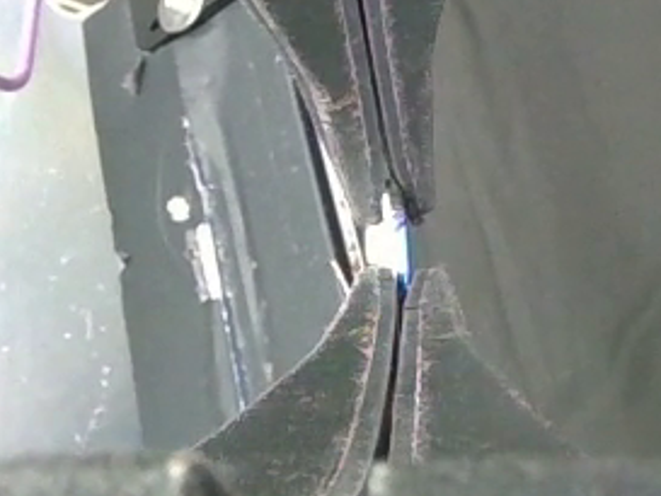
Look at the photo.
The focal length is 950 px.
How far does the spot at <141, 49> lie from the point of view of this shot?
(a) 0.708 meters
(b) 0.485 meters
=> b
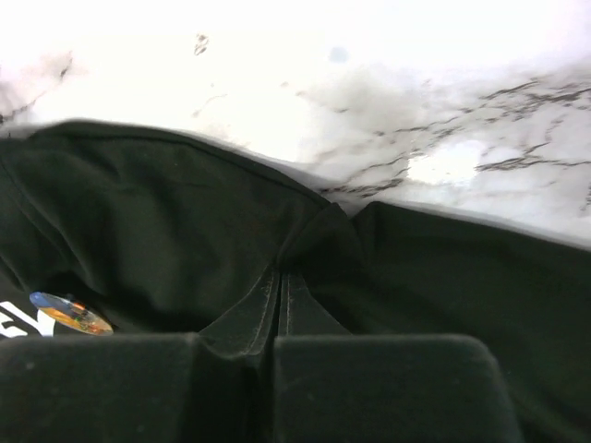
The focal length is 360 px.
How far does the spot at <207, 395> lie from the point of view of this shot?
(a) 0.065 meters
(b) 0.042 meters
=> b
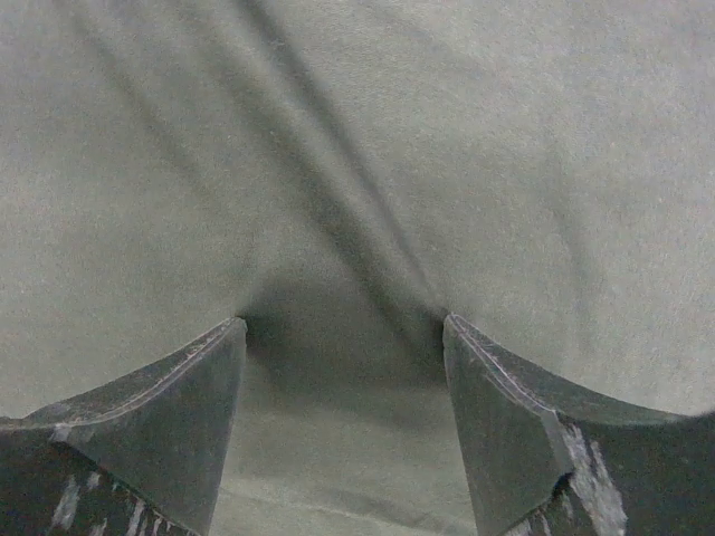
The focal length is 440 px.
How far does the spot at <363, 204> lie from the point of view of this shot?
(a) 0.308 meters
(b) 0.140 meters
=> b
